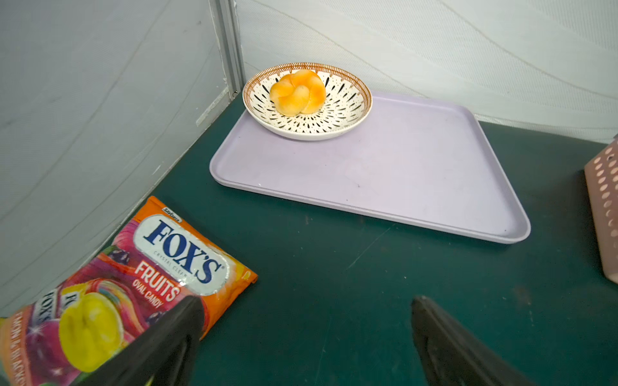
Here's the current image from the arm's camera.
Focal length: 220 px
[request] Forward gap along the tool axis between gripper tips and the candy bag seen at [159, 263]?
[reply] About 7.7 centimeters.
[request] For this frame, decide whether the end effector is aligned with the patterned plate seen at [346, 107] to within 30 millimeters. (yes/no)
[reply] No.
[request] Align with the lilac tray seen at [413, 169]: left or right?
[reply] Right.
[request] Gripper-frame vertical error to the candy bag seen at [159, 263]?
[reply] 5.2 centimeters down.
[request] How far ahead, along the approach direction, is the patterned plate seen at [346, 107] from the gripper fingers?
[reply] About 32.1 centimeters.
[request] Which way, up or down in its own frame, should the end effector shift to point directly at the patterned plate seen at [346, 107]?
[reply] Up.
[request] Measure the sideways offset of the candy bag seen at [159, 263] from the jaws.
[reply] 12.6 centimeters left.
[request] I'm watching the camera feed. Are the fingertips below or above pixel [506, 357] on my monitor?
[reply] Above.
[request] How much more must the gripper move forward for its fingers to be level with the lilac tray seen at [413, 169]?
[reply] About 21.1 centimeters.
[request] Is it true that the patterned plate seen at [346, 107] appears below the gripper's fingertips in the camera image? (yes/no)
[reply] No.
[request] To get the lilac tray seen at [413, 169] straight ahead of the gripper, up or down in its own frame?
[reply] Down.
